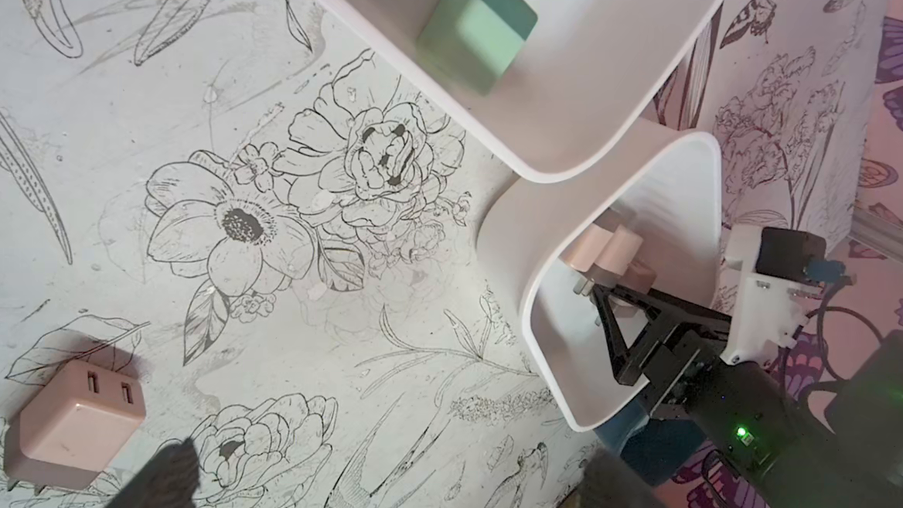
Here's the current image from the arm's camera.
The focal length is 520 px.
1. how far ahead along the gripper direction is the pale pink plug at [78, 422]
Roughly 9.8 cm ahead of the tips.
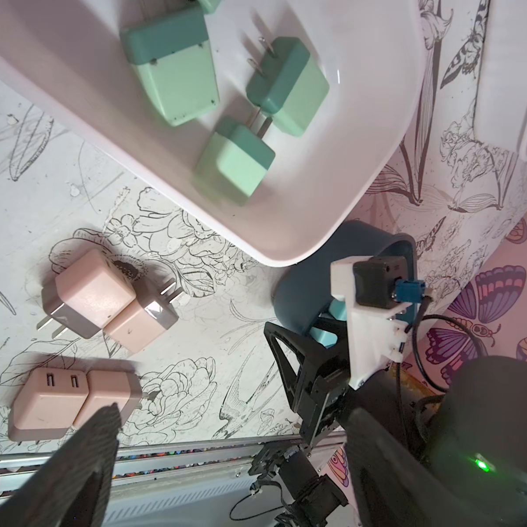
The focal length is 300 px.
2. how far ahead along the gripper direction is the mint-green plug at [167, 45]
Roughly 11.4 cm ahead of the tips.
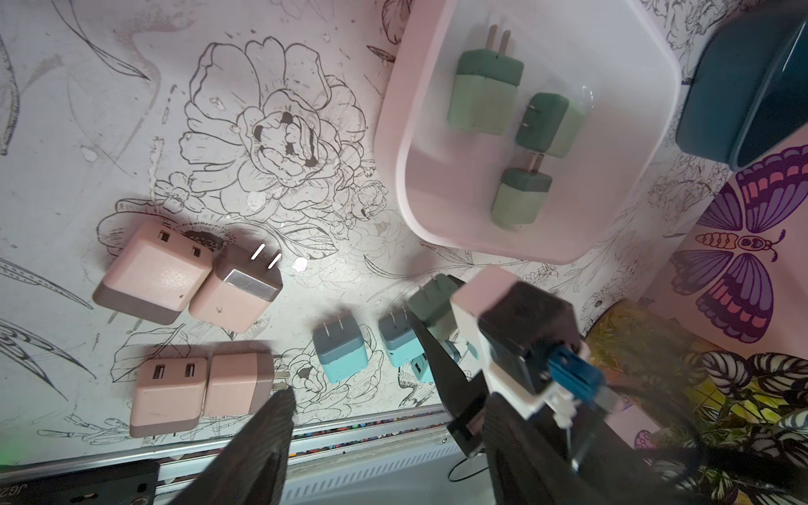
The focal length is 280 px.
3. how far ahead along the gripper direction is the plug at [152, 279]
Roughly 7.2 cm ahead of the tips.
